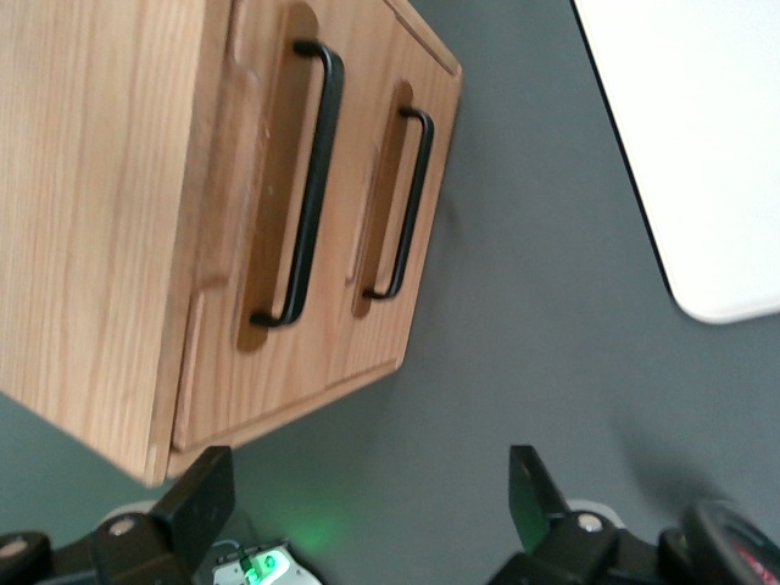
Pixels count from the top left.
Aligning the TCP with the handle at (305, 48) requires a shift to the left.
In the gripper's forward direction, the gap from the tips to the handle at (305, 48) measures 12.8 cm.
